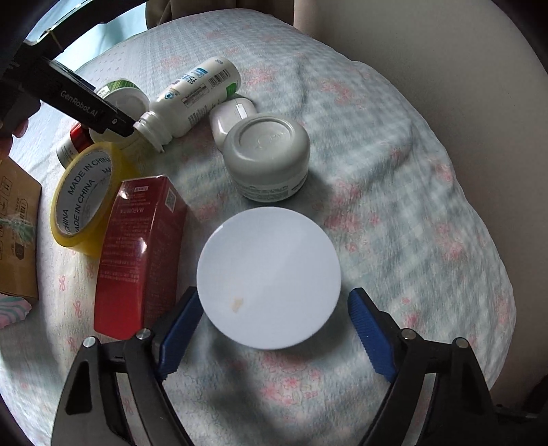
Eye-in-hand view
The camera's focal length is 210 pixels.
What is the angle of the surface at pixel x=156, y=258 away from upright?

7 deg

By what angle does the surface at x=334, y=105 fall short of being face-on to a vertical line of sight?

0 deg

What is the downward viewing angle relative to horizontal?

69 deg

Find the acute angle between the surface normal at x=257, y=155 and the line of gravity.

6 deg

